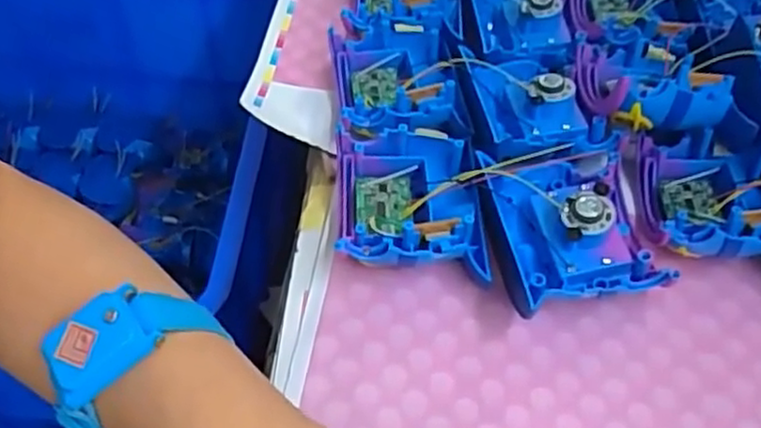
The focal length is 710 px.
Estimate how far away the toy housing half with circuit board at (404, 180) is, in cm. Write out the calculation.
Endpoints: (403, 125), (403, 264)
Real size ≈ 7.5 cm
Size in pixels = 264 − 125 = 139 px
Depth = focal length × real size ÷ size in pixels = 710 × 7.5 ÷ 139 = 38.3 cm
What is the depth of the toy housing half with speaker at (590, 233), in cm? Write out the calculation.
Endpoints: (517, 311), (678, 272)
Real size ≈ 8.8 cm
Size in pixels = √((678 − 517)² + (311 − 272)²) = 166 px
Depth = focal length × real size ÷ size in pixels = 710 × 8.8 ÷ 166 = 37.6 cm
